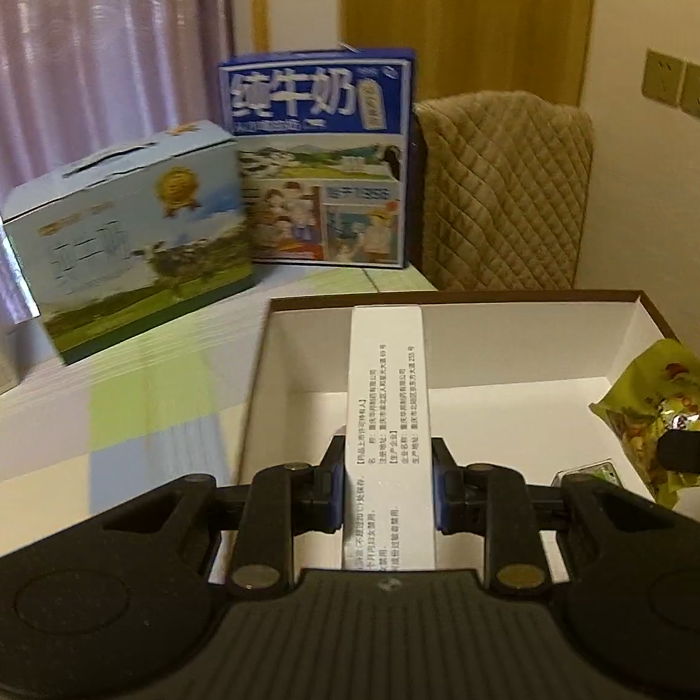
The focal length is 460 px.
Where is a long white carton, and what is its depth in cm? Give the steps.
Position in the image: (387, 412)
Opposite edges: (346, 438), (431, 438)
Span in the image = 431 - 346 = 85 px
Physical span ≈ 2.5 cm
Depth = focal length × physical span / span in the image = 460 × 2.5 / 85 = 13.5 cm
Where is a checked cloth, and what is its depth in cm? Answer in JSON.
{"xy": [98, 436], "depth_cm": 38.5}
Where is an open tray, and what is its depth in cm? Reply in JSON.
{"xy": [530, 330], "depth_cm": 40.3}
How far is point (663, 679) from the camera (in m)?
0.035
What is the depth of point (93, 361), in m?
0.461
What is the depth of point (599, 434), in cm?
40.6
